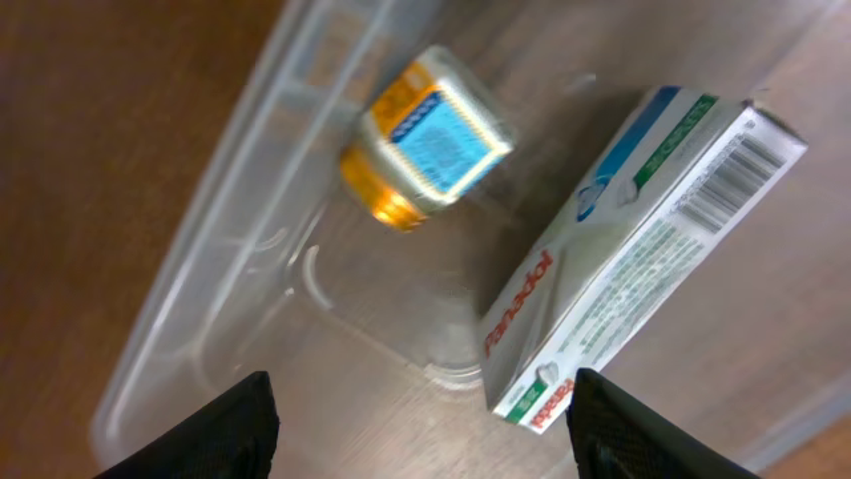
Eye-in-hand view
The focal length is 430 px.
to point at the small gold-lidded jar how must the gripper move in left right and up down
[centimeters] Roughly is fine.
right: 0 cm, up: 4 cm
